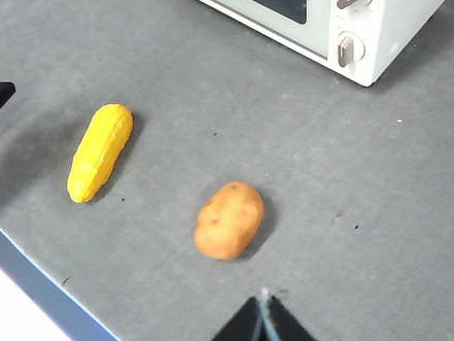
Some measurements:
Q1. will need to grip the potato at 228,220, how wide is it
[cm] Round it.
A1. 6

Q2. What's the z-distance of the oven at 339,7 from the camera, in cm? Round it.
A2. 47

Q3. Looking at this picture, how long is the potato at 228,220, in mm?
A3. 88

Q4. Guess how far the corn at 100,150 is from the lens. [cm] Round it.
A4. 54

